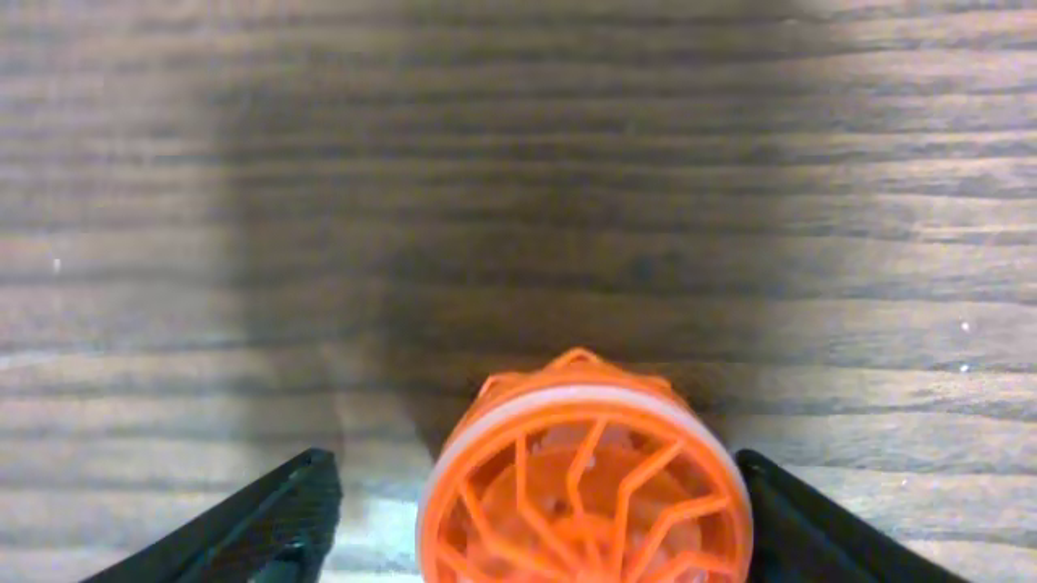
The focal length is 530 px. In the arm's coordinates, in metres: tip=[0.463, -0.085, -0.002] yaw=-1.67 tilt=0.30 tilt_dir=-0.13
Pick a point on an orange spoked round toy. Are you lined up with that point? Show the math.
Orange spoked round toy: at (587, 496)
Spot straight below the gripper: (516, 478)
Offset right in the picture ≈ 0.010 m
Offset up in the picture ≈ 0.006 m (measured parallel to the ground, though from here the point appears below the landing spot)
Picture right, in the arm's axes = (cos(yaw), sin(yaw)) = (cos(-1.67), sin(-1.67)) = (-0.099, -0.995)
Picture up, in the arm's axes = (-sin(yaw), cos(yaw)) = (0.995, -0.099)
Move = offset right * picture right + offset up * picture up = 0.010 * (-0.099, -0.995) + 0.006 * (0.995, -0.099) = (0.005, -0.011) m
Goal = tip + move = (0.463, -0.085) + (0.005, -0.011) = (0.468, -0.096) m
Length of the move = sqrt(0.005^2 + (-0.011)^2) = 0.012 m
Lined up (within 0.02 m)? 0.012 < 0.02, so yes
